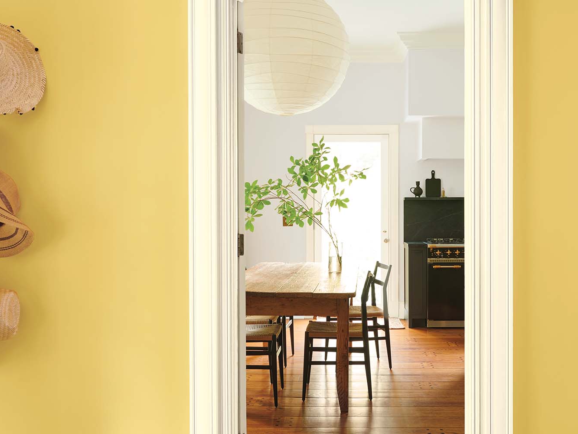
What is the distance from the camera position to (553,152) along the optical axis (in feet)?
5.35

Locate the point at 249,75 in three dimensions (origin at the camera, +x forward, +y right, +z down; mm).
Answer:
(2575, -188, -710)

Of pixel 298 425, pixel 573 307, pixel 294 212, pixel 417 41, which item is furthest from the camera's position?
pixel 417 41

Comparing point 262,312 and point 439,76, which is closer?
point 262,312

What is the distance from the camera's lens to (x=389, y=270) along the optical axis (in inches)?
139

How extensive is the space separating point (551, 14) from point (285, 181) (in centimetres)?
407

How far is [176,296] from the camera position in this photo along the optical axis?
1.75 meters

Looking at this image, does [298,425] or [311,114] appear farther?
[311,114]

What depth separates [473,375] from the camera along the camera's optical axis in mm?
1681

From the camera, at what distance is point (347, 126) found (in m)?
5.49

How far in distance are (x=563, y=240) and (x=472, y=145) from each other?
1.46 ft

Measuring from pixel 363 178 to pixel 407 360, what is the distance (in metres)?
1.51

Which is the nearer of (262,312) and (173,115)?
(173,115)

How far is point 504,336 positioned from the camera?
164 centimetres

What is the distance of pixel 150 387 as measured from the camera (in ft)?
5.78

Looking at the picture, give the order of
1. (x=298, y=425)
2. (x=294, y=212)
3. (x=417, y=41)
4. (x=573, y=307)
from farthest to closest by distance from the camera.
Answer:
(x=417, y=41)
(x=294, y=212)
(x=298, y=425)
(x=573, y=307)

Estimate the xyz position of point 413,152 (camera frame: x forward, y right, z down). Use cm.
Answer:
(545, 138, -71)

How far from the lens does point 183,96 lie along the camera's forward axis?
5.75 feet

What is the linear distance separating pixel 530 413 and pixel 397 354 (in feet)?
8.08

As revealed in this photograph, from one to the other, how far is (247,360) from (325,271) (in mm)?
1015

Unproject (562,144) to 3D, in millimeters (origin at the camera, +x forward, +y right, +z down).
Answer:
(1627, 921, -242)

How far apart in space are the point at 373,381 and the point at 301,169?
1745mm

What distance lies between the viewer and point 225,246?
1743 millimetres
